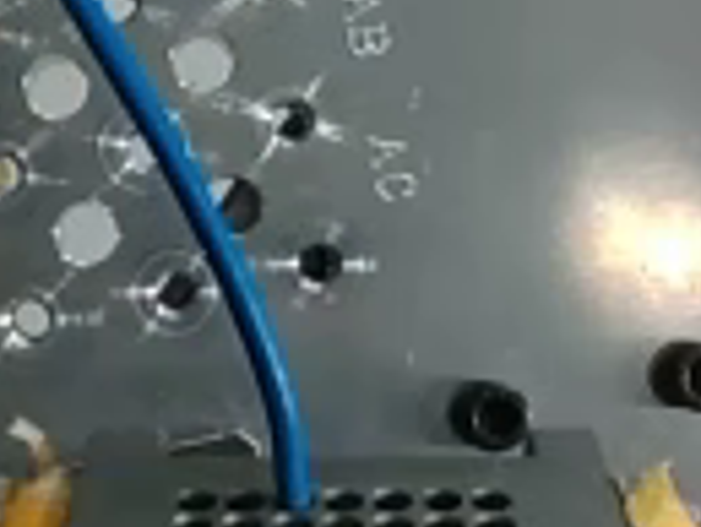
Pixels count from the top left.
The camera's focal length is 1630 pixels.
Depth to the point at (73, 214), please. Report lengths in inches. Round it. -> 9 inches.
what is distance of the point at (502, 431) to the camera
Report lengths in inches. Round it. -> 9 inches.
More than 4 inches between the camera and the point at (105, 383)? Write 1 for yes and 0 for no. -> 1
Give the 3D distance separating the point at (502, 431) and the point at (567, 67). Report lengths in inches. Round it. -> 2 inches.
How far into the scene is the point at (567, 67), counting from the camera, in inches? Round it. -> 9 inches.
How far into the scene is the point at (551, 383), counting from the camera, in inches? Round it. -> 9 inches.
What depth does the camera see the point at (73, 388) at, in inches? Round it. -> 9 inches.
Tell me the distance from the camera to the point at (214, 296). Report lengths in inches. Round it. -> 9 inches.
